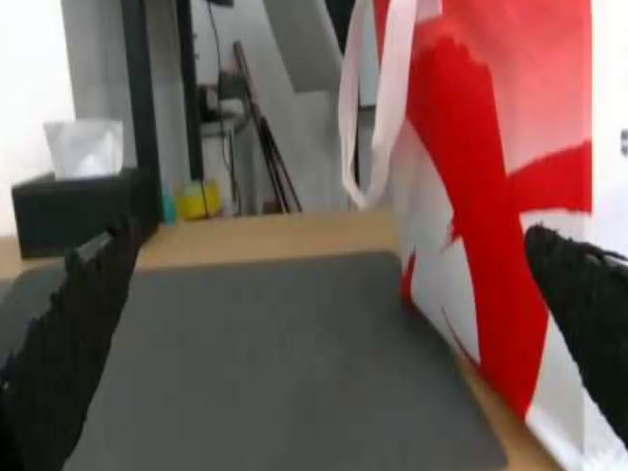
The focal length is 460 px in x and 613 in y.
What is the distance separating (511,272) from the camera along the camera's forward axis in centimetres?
29.3

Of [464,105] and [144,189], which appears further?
[144,189]

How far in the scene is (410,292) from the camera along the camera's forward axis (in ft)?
1.497

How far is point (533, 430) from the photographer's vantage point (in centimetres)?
30.0

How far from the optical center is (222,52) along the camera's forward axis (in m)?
2.989

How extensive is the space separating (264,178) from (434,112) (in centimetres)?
285.0

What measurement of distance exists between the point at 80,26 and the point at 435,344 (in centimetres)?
82.5

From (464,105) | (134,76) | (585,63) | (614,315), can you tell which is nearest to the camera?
(614,315)

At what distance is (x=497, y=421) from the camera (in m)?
0.344

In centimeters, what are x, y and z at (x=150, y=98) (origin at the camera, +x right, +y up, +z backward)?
(-35.8, 22.4, -99.4)

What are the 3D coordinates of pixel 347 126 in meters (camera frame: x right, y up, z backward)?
(0.027, 0.068, -0.392)

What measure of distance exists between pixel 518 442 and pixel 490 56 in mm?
196

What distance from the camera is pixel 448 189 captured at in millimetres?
323

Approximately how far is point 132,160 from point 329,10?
94.1cm

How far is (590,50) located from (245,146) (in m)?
2.753

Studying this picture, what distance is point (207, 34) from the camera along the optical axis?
293.4cm

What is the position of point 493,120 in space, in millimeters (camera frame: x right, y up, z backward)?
(109, 52, -285)

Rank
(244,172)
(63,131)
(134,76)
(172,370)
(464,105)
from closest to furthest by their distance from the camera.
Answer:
(464,105) → (172,370) → (63,131) → (134,76) → (244,172)

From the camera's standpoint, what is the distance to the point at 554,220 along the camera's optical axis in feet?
0.882

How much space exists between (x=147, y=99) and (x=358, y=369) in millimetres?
770

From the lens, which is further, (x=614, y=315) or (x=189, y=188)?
(x=189, y=188)

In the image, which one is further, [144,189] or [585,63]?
[144,189]

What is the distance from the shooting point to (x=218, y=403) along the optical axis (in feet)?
1.232
